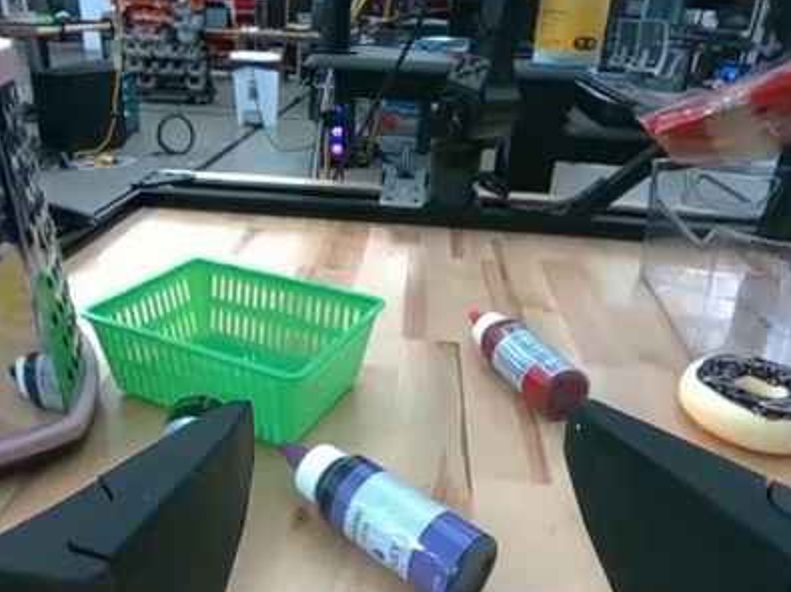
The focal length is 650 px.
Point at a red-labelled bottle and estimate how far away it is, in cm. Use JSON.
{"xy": [553, 385], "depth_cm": 38.3}
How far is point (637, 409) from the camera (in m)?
0.41
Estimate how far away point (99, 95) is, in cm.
391.8
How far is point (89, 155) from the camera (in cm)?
398.2
